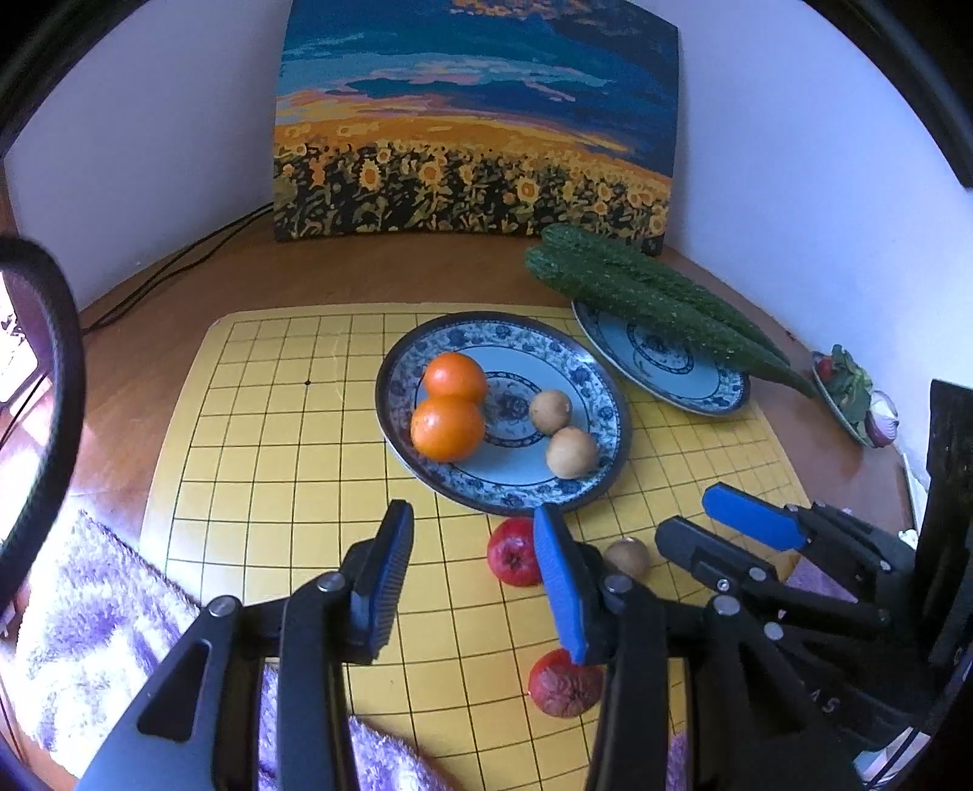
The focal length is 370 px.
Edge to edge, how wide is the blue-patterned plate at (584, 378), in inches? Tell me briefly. Edge to edge, the blue-patterned plate at (584, 378) spans 5.8 in.
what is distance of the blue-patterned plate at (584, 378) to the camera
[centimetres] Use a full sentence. The blue-patterned plate at (584, 378) has a depth from the camera of 23.8 cm.
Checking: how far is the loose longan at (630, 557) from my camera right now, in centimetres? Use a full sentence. The range from the camera to the loose longan at (630, 557) is 15.0 cm.
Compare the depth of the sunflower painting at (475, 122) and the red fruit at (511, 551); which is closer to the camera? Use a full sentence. Comparing the sunflower painting at (475, 122) and the red fruit at (511, 551), the smaller distance from the camera belongs to the red fruit.
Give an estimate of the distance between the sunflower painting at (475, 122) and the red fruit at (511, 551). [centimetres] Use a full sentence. The actual distance between the sunflower painting at (475, 122) and the red fruit at (511, 551) is close to 39.6 cm.
